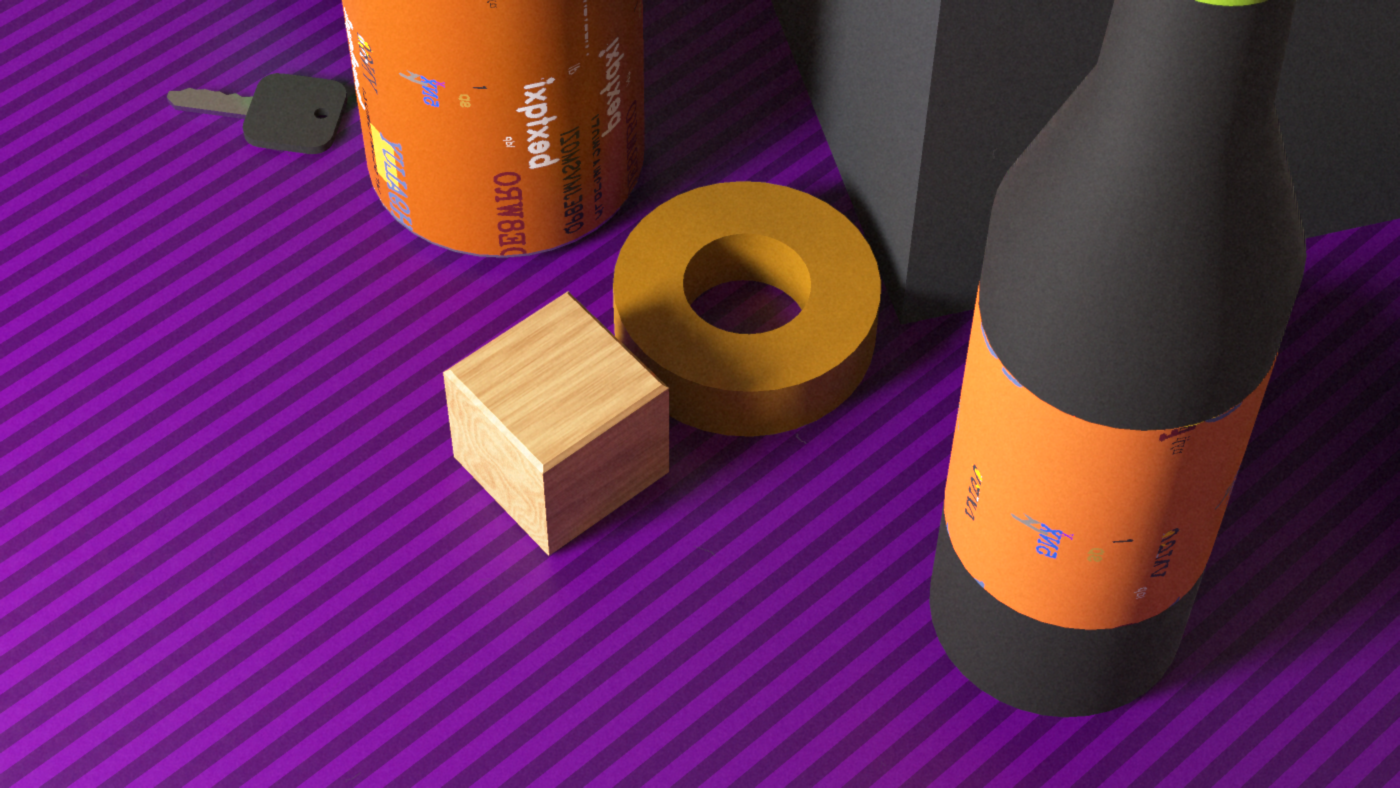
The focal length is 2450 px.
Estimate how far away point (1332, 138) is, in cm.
61.3
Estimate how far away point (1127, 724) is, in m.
0.561
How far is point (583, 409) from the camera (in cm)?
56.5
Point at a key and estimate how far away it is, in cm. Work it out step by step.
Location: (277, 111)
Edges: (167, 96), (341, 119)
Size in pixels = √((341 - 167)² + (119 - 96)²) = 176 px
Actual size ≈ 4.9 cm
Depth = focal length · actual size / size in pixels = 2450 · 4.9 / 176 = 68.2 cm
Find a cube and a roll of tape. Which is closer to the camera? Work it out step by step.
Cube: at (558, 421), depth ≈ 56.3 cm
Roll of tape: at (757, 249), depth ≈ 62.5 cm
Comparison: 56.3 < 62.5
Closer to the camera: cube
